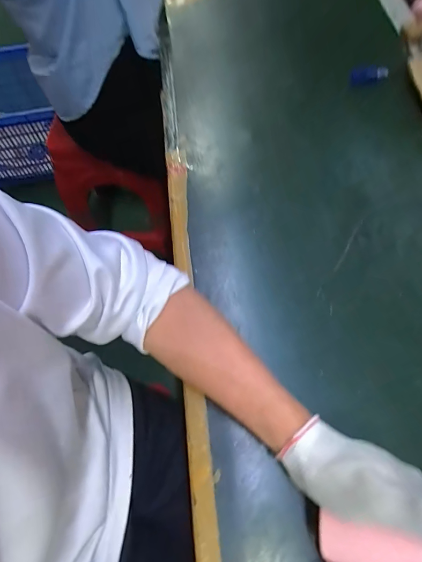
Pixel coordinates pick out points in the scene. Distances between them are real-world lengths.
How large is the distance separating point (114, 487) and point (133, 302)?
0.24 m

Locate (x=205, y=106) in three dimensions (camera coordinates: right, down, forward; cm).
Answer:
(-0.9, -25.1, 48.8)

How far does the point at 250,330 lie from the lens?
35.6cm

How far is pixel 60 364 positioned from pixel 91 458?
0.16m

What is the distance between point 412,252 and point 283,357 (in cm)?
19.2

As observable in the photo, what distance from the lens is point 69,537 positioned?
0.34 metres

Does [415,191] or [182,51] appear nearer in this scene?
[415,191]

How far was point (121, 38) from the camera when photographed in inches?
21.17

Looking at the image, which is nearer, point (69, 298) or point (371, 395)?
point (69, 298)

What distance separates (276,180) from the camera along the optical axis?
1.407 ft

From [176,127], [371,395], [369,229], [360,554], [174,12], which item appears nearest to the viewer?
[360,554]

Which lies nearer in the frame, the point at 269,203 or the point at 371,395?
the point at 371,395

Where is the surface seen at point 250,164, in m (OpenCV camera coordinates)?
(0.051, -0.153, 0.442)

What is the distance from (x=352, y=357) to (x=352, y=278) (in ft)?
0.29

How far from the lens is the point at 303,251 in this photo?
388 mm

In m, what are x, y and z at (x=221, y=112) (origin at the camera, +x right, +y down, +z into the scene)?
(0.014, -0.238, 0.480)

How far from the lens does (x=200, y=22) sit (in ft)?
1.89

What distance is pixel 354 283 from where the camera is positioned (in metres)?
0.37

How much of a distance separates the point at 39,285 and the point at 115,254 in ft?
0.26

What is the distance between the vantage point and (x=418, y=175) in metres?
0.42

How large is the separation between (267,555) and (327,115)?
52.6 cm

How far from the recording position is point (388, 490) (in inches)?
8.23

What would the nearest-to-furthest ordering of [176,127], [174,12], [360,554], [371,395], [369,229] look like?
[360,554] → [371,395] → [369,229] → [176,127] → [174,12]
